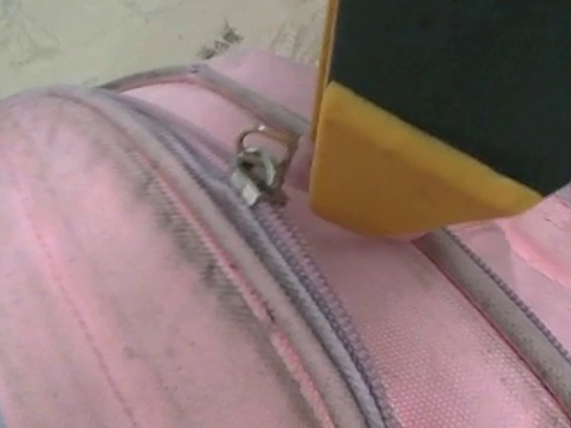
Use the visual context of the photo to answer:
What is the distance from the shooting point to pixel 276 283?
111 millimetres

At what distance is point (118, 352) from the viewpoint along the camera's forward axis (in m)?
0.125

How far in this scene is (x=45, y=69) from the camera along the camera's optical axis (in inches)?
18.21

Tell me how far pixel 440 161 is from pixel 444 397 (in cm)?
3.8

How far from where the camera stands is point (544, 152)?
3.47 inches

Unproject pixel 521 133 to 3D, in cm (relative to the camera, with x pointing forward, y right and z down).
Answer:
(8.7, 3.1, -1.1)

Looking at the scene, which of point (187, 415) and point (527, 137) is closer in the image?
point (527, 137)

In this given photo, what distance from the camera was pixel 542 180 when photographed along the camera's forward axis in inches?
3.58

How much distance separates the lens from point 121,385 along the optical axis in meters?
0.122

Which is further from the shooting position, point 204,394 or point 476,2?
point 204,394

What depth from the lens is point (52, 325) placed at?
0.446 ft

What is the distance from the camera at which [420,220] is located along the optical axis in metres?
0.107

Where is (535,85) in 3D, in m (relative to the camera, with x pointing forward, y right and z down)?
(0.083, 0.032, -0.016)

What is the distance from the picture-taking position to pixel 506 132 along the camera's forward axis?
3.46 inches

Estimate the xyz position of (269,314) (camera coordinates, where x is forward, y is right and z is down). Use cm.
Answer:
(11.0, -0.2, 1.6)

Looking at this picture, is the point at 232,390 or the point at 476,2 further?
the point at 232,390

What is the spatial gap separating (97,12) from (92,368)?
15.77 inches

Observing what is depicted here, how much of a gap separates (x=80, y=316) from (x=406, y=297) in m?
0.062

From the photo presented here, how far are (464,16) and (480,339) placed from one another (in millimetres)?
57

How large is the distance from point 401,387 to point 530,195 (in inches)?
1.41
